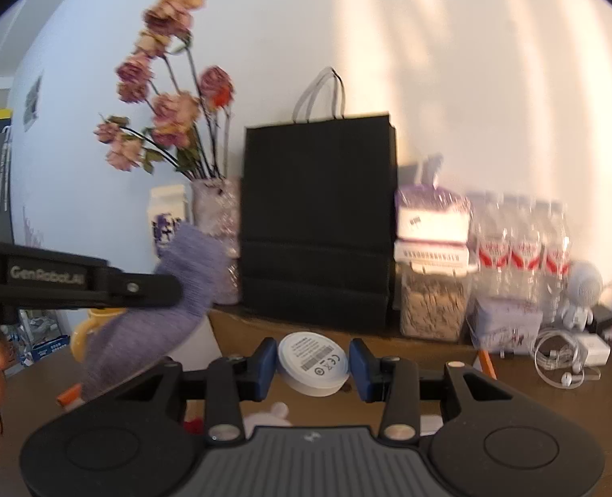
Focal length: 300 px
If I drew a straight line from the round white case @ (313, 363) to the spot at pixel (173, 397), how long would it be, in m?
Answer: approx. 0.066 m
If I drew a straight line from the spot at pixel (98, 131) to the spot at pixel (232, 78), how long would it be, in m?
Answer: approx. 0.322 m
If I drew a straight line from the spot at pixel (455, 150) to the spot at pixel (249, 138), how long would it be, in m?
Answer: approx. 0.353 m
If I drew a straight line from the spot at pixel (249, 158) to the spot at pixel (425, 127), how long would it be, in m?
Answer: approx. 0.310 m
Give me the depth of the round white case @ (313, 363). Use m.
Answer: approx. 0.119 m
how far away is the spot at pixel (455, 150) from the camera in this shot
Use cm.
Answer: approx. 45.3 cm
